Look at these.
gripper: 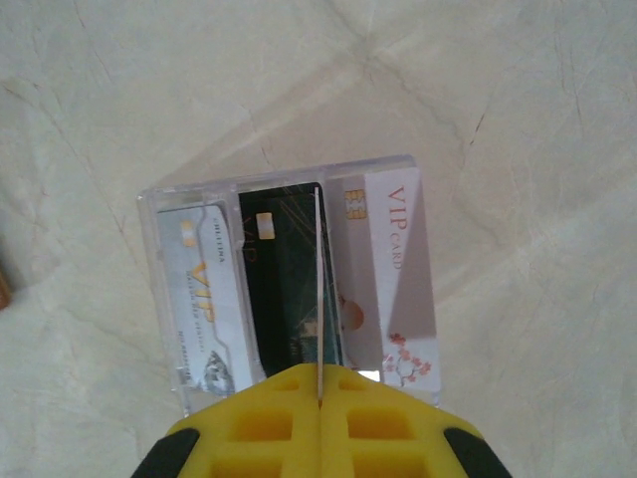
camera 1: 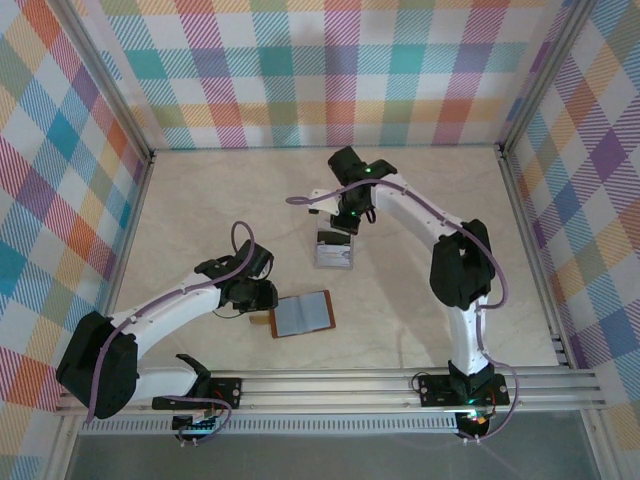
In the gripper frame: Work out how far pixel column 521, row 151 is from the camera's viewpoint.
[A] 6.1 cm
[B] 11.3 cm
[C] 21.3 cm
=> C
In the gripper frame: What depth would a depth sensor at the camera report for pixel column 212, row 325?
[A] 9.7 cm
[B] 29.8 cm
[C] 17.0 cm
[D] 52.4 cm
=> C
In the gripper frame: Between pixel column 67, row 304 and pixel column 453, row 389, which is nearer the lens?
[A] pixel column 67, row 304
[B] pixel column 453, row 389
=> A
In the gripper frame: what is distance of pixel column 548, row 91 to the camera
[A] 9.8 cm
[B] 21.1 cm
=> B
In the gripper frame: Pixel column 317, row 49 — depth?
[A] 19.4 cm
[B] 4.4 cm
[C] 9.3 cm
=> A
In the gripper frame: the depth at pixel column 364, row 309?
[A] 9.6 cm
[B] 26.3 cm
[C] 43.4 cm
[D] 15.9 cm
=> D
